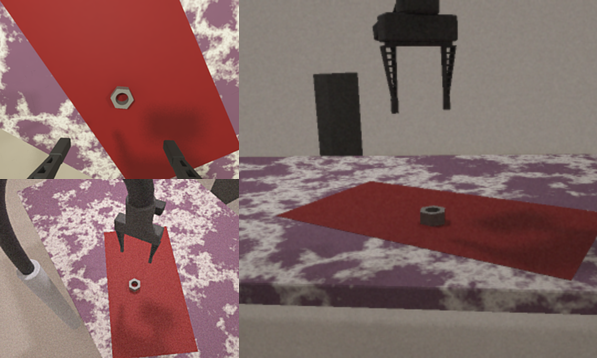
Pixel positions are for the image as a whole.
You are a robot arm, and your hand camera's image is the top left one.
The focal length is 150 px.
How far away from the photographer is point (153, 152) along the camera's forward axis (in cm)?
34.3

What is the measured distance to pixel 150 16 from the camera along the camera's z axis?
0.264m

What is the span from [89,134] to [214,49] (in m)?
0.302

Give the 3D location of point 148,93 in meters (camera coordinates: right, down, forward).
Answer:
(0.058, 0.008, 0.304)

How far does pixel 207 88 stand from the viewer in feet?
0.985

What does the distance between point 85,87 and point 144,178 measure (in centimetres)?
26.2

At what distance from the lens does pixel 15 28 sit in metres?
0.270

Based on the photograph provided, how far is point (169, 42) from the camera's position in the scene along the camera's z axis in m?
0.277

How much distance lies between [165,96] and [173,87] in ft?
0.079

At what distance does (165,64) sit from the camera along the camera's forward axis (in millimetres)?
288

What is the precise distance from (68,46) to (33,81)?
10.0cm

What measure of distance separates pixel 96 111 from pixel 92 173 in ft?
0.539

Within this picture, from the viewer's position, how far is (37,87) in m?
0.301

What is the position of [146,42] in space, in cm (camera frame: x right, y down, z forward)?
(5.1, -8.6, 27.6)

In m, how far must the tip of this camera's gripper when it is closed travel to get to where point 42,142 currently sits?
0.279

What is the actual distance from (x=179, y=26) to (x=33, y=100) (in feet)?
1.047

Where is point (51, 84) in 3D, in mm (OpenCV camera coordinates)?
(-136, -11, 300)

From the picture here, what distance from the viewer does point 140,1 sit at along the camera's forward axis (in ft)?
0.846

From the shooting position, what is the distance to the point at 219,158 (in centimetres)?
34.7
